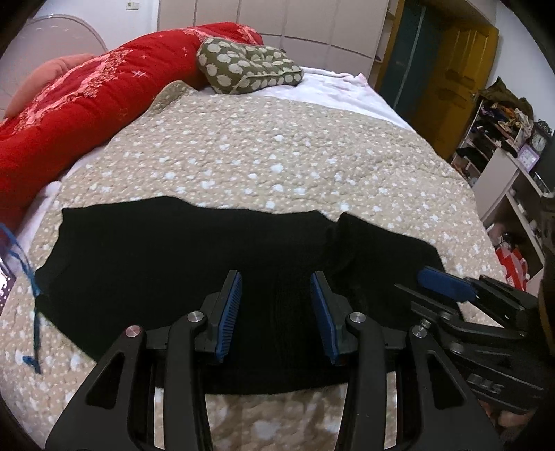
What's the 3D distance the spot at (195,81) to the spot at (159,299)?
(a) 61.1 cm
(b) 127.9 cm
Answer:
(a)
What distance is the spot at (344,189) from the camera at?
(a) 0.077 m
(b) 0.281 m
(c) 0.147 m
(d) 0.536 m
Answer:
(b)
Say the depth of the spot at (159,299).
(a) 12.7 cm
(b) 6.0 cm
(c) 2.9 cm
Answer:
(a)
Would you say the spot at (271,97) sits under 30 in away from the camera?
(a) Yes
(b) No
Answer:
(a)
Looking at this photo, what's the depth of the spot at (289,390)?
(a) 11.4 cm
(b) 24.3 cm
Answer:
(a)
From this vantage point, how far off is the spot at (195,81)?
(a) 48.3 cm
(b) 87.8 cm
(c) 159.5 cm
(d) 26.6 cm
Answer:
(a)
